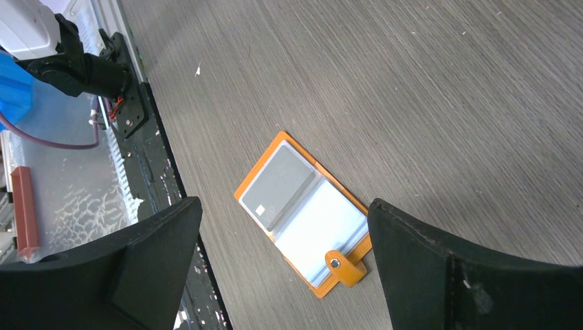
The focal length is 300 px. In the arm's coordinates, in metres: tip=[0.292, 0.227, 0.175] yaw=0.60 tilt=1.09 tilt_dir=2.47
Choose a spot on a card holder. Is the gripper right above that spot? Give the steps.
Card holder: pixel (302, 213)
Going straight down, the gripper lands at: (365, 206)
Offset right in the picture ≈ -0.066 m
Offset up in the picture ≈ -0.007 m
Picture right, in the arm's axes = (cos(yaw), sin(yaw)) = (cos(0.60), sin(0.60)) = (0.825, 0.565)
Picture up, in the arm's axes = (-sin(yaw), cos(yaw)) = (-0.565, 0.825)
Move = offset right × picture right + offset up × picture up = -0.066 × (0.825, 0.565) + (-0.007) × (-0.565, 0.825) = (-0.050, -0.043) m
Goal = tip + move = (0.292, 0.227) + (-0.050, -0.043) = (0.242, 0.184) m
Length of the move = √((-0.050)² + (-0.043)²) = 0.066 m
Lined up (within 0.02 m)? 0.066 ≥ 0.02, so no
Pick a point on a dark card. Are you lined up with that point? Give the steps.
Dark card: pixel (278, 187)
Going straight down, the gripper lands at: (365, 206)
Offset right in the picture ≈ -0.095 m
Offset up in the picture ≈ 0.021 m
Picture right, in the arm's axes = (cos(yaw), sin(yaw)) = (cos(0.60), sin(0.60)) = (0.825, 0.565)
Picture up, in the arm's axes = (-sin(yaw), cos(yaw)) = (-0.565, 0.825)
Move = offset right × picture right + offset up × picture up = -0.095 × (0.825, 0.565) + 0.021 × (-0.565, 0.825) = (-0.090, -0.036) m
Goal = tip + move = (0.292, 0.227) + (-0.090, -0.036) = (0.202, 0.191) m
Length of the move = √((-0.090)² + (-0.036)²) = 0.097 m
Lined up (within 0.02 m)? 0.097 ≥ 0.02, so no
